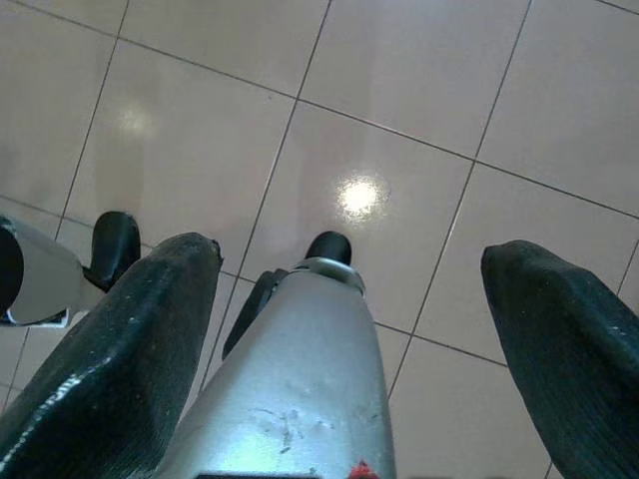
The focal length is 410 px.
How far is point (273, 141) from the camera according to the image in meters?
0.62

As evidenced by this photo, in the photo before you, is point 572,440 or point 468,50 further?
point 468,50

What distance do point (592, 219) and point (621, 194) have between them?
59 mm

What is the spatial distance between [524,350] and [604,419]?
0.02 meters

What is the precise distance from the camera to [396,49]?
2.006 ft

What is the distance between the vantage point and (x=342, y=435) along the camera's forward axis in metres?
0.12

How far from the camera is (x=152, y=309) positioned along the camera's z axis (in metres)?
0.07

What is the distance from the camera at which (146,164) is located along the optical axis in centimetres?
62.5

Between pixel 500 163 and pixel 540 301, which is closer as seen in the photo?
pixel 540 301

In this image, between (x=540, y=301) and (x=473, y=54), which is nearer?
(x=540, y=301)

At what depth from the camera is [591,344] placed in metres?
0.06

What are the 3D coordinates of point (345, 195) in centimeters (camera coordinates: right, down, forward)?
(4.4, -5.9, 62.6)

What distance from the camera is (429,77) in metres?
0.61

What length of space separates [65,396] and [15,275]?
0.36 m

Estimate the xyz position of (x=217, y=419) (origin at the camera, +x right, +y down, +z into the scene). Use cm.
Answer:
(-2.8, 5.2, 11.3)

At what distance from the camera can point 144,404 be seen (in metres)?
0.06

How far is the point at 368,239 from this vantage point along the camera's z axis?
63.0 cm

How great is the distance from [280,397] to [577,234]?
661 mm

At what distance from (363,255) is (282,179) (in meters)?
0.17

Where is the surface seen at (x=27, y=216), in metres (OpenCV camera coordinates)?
(-0.448, -0.027, 0.629)

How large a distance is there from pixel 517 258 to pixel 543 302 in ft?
0.05
